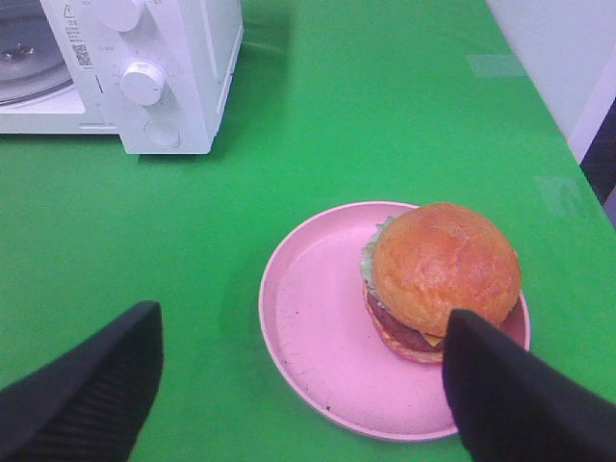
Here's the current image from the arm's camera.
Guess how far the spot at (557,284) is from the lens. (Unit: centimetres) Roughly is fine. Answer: The spot at (557,284) sits about 42 cm away.
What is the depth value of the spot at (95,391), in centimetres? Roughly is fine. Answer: 8 cm or so.
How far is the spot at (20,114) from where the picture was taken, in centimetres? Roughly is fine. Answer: About 53 cm.
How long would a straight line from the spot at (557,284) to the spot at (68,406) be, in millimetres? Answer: 428 mm or so.
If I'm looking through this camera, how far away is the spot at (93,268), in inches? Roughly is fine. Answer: About 17 in.
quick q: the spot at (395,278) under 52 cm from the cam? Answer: yes
